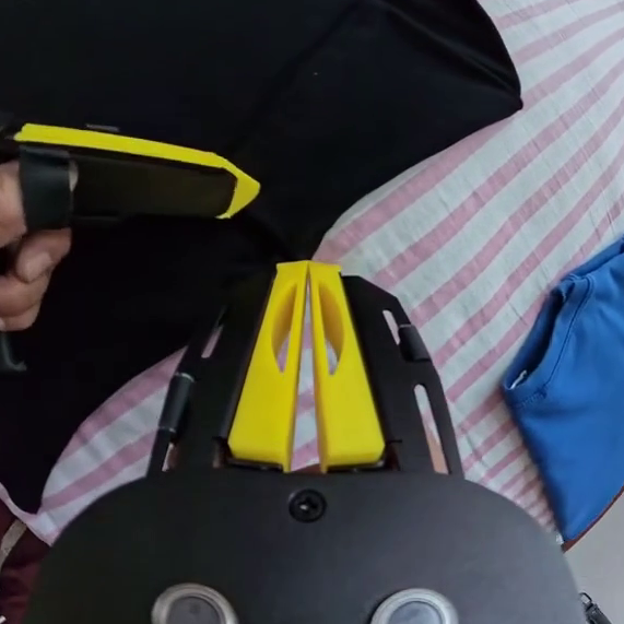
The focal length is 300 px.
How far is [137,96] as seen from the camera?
176 millimetres

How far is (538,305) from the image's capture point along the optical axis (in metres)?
0.264

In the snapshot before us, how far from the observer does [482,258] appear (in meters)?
0.246

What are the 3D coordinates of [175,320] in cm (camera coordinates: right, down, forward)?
(-10.2, 0.8, 21.6)

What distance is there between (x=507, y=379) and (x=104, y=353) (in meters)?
0.360

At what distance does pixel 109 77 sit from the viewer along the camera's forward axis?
0.551 feet

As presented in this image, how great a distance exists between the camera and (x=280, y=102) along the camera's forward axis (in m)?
0.192

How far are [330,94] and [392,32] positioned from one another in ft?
0.311

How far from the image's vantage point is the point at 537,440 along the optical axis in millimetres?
259

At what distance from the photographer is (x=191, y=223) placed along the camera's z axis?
0.201 m

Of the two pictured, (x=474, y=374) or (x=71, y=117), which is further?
(x=474, y=374)

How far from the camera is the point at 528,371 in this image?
25.8cm

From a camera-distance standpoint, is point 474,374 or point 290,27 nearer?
point 290,27

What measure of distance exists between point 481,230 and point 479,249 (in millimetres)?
18

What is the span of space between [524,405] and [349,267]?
221mm

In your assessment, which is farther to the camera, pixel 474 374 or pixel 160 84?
pixel 474 374

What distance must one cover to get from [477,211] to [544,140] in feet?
0.440

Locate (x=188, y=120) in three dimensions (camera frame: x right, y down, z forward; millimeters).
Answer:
(-93, -139, 187)

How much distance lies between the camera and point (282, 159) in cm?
20.0

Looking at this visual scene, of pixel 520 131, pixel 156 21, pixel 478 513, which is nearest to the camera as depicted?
pixel 478 513

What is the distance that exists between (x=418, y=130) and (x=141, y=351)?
0.924 feet

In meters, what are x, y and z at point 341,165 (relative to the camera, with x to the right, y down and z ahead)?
(0.022, -0.107, 0.206)

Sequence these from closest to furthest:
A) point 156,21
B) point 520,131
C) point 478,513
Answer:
1. point 478,513
2. point 156,21
3. point 520,131
